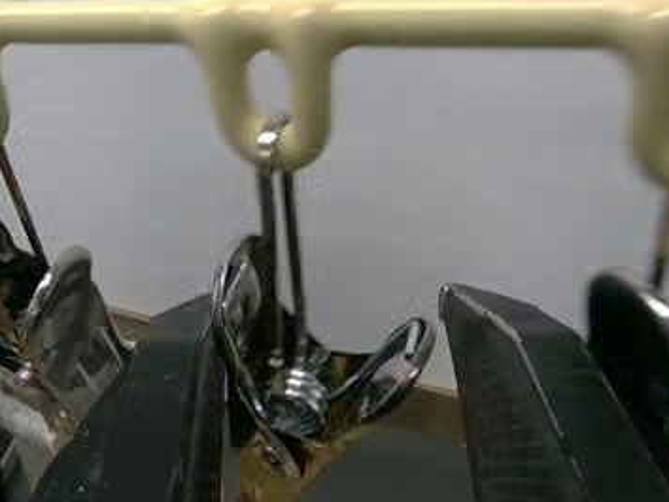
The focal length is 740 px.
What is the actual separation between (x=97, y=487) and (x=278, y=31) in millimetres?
61

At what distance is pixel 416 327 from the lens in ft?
0.355

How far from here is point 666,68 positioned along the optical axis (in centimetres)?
8.5

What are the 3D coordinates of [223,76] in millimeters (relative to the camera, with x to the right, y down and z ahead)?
(-16, -24, 103)

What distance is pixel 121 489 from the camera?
6.3 cm

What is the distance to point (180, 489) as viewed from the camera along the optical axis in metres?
0.064

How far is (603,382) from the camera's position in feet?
0.249

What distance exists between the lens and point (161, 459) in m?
0.066

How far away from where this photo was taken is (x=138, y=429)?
0.228 ft

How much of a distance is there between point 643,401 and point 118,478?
5.1 centimetres

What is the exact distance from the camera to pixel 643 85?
0.087 meters

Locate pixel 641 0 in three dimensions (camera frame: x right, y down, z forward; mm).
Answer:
(34, -28, 85)

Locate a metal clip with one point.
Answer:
(297, 380)
